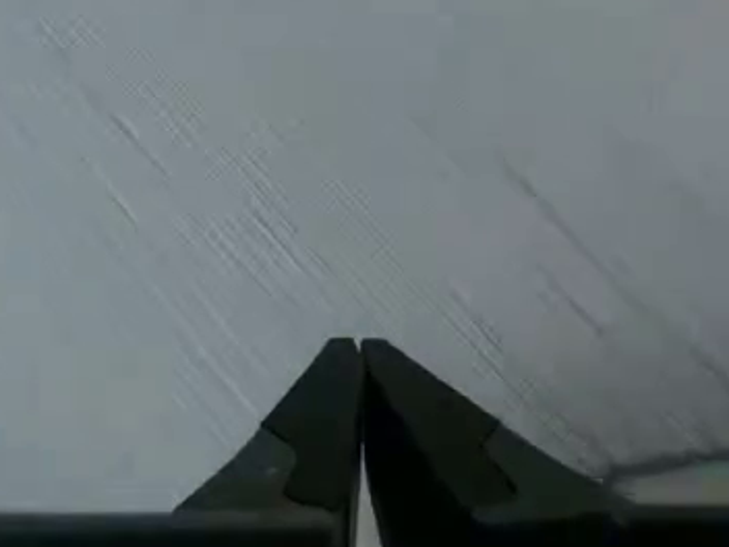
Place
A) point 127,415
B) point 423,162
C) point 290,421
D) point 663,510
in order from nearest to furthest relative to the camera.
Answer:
point 663,510, point 290,421, point 423,162, point 127,415

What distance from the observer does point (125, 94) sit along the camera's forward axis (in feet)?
0.79

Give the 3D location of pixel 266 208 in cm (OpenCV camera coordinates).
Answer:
(-3.3, -2.2, 22.0)

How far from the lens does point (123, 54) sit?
24.3cm

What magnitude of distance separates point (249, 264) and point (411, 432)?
155 mm

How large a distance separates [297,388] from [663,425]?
0.417 ft

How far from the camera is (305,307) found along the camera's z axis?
21.4 centimetres

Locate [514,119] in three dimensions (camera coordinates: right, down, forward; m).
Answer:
(0.041, -0.043, 0.191)

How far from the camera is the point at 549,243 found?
0.615 ft

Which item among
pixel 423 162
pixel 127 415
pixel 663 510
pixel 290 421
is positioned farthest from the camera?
pixel 127 415

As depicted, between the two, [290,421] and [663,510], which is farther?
[290,421]

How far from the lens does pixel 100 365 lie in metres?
0.24

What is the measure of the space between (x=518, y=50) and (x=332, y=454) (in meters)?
0.15

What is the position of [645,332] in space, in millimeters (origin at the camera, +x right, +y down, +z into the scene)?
(71, 15, 179)

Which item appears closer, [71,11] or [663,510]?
[663,510]

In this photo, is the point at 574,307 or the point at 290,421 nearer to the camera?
the point at 290,421

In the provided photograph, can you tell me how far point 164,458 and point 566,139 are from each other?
0.553ft

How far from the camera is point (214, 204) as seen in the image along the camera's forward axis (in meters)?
0.23

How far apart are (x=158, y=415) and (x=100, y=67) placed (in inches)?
5.25

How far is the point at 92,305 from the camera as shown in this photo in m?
0.25

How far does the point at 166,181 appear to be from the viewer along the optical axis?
235 millimetres

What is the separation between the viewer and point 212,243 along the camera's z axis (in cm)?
22.7
